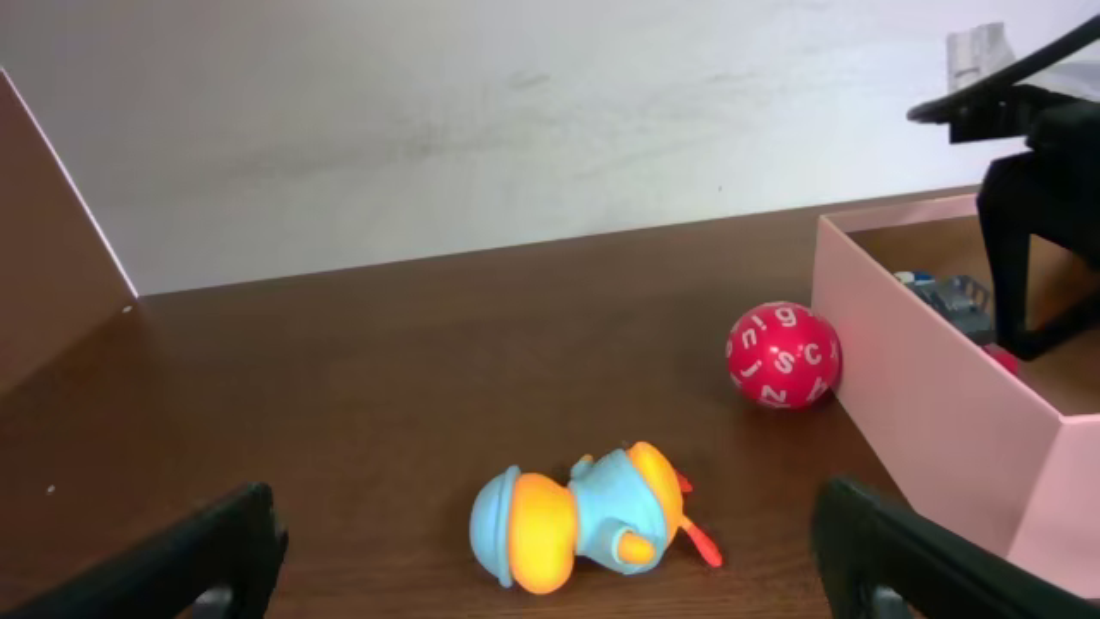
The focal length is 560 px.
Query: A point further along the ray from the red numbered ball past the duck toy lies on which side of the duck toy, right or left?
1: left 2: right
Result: 1
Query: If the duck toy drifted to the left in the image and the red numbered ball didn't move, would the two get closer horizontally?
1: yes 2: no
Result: 2
